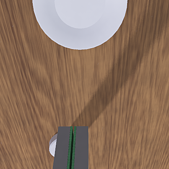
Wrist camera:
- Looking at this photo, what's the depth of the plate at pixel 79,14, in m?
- 0.351 metres
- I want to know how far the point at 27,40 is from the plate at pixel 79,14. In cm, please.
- 10.6 centimetres
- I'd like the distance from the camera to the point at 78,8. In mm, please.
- 346 millimetres
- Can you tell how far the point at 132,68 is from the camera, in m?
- 0.432 metres
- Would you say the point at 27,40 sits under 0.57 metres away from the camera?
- Yes
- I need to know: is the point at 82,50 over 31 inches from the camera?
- No
